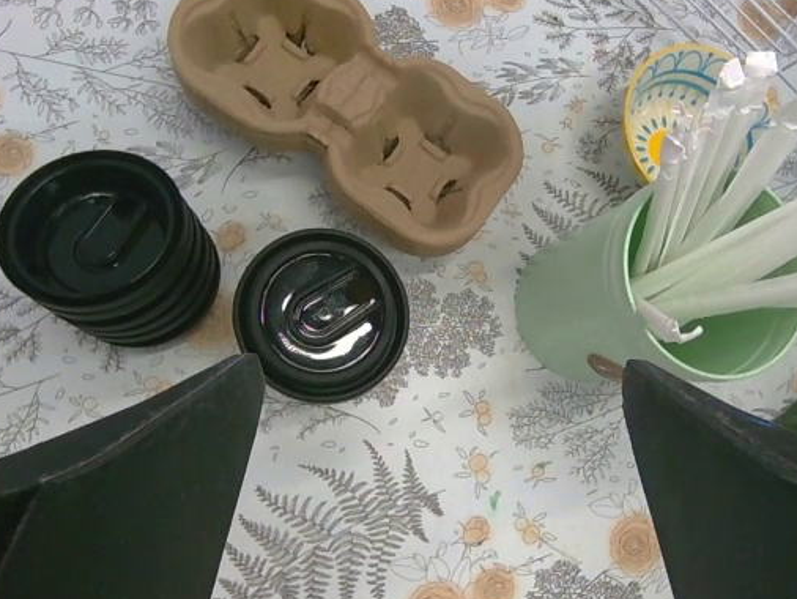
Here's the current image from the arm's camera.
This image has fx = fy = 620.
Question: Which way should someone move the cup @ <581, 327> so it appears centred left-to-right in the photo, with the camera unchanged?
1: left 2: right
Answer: 1

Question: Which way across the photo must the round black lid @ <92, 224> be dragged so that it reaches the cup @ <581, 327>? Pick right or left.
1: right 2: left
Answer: 1

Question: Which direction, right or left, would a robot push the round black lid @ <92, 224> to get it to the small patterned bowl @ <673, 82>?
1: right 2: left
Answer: 1

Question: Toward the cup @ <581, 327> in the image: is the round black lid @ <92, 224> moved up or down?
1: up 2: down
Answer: 2

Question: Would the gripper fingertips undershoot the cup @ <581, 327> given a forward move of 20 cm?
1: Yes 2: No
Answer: 2

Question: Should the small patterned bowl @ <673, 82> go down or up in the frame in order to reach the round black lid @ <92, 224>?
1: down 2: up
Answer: 1

